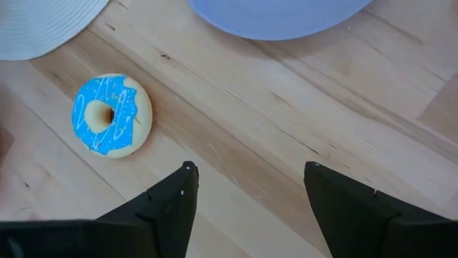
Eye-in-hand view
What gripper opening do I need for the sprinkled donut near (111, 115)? about 8.0 centimeters
